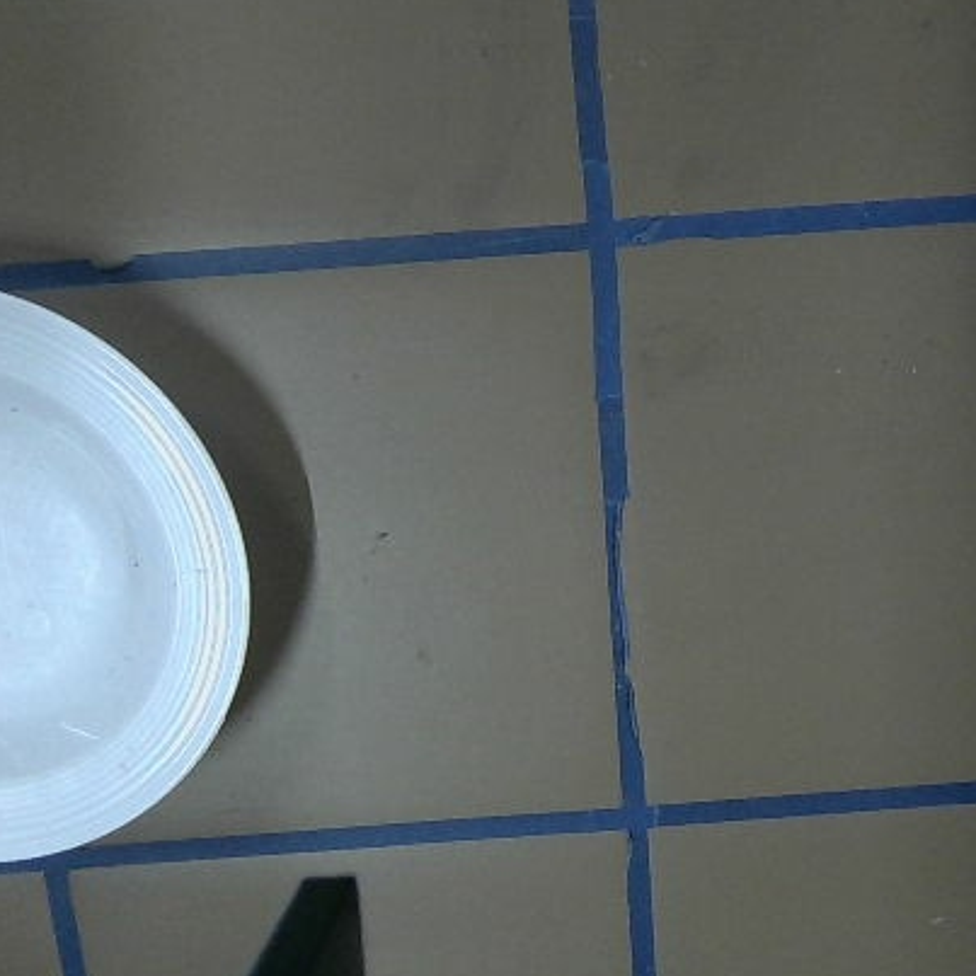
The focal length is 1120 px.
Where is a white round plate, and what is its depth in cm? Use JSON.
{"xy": [39, 563], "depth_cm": 43.2}
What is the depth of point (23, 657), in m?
0.439
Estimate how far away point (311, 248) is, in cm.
41.9
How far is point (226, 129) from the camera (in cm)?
40.9
